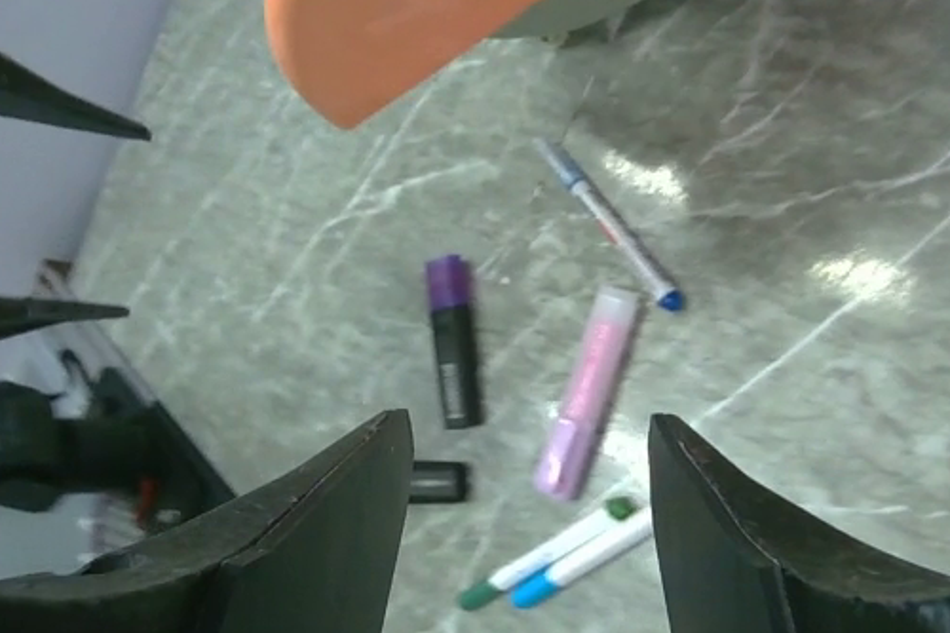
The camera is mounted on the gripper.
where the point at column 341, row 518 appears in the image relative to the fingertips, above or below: Below.
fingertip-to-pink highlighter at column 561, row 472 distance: 25 centimeters.
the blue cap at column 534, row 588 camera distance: 40 centimeters.
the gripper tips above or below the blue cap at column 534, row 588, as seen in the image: Above.
